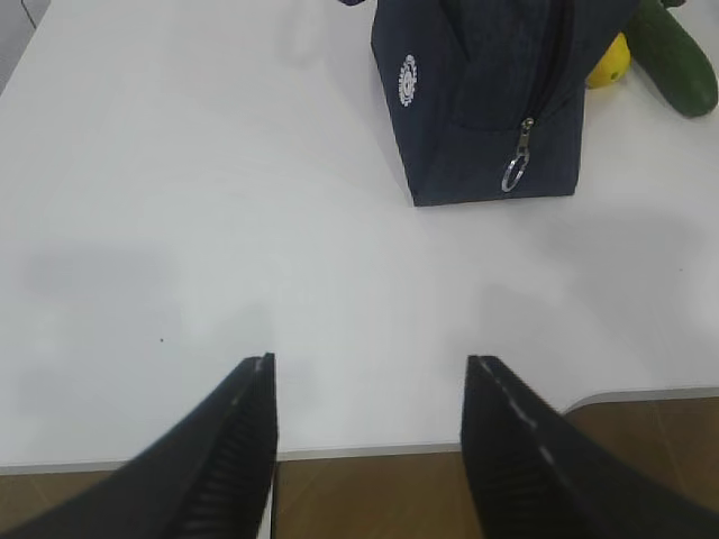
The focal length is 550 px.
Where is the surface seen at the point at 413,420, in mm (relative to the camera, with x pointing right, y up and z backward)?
(33, -101, -332)

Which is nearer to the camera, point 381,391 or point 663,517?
point 663,517

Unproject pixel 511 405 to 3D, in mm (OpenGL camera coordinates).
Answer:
(25, -26, -93)

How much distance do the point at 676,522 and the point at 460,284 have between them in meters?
0.325

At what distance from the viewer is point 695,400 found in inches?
13.08

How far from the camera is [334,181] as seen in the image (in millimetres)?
446

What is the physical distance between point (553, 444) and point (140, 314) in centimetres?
34.9

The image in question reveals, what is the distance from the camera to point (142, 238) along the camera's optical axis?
41.9 cm

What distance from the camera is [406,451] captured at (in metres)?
0.324

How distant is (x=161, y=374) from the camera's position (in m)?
0.355

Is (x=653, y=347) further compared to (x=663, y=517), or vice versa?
(x=653, y=347)

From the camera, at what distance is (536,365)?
0.349 metres

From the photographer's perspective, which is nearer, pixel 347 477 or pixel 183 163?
pixel 347 477

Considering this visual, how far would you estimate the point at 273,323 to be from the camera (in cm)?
37.3

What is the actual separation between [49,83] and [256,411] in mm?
544

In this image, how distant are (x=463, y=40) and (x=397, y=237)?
0.147 metres

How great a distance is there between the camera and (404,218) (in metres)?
0.421

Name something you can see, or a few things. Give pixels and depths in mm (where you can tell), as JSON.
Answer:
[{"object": "lemon", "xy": [609, 63]}, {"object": "bag", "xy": [472, 101], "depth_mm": 343}]
